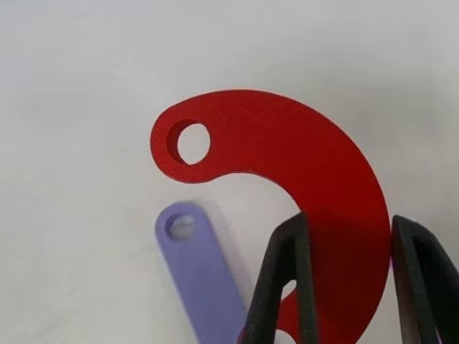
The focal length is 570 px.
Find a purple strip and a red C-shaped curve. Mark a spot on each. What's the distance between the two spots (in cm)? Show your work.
Purple strip: pixel (198, 273), depth ≈ 19.3 cm
Red C-shaped curve: pixel (299, 157), depth ≈ 13.5 cm
Gap across the image ≈ 4.6 cm
Depth gap = 19.3 - 13.5 = 5.8 cm
Distance = sqrt(gap across the image^2 + depth gap^2) = sqrt(4.6^2 + 5.8^2) = 7.4 cm
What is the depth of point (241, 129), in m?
0.14
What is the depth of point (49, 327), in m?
0.20
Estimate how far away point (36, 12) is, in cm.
22.0
